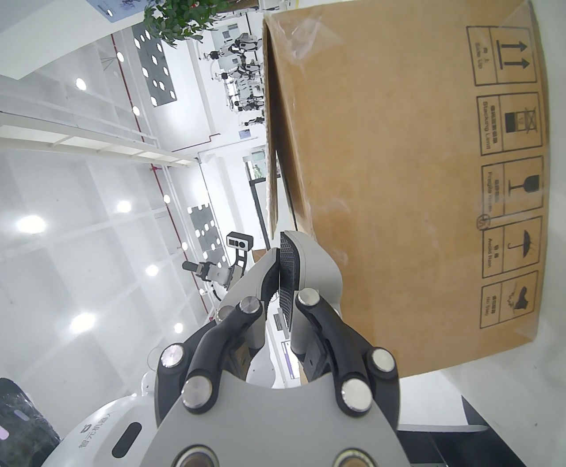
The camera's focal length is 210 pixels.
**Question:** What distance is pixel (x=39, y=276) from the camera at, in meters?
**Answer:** Its depth is about 3.454 m.

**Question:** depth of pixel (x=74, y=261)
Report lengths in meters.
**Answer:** Maybe 4.118 m.

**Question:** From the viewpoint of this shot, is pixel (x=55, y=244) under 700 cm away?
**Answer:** yep

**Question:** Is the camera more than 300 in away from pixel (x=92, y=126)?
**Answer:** nope

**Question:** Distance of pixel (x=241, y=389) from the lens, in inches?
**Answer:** The camera is 2.8 in from pixel (x=241, y=389).

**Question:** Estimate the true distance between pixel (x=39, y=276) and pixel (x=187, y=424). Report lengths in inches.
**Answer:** They're about 208.3 in apart.

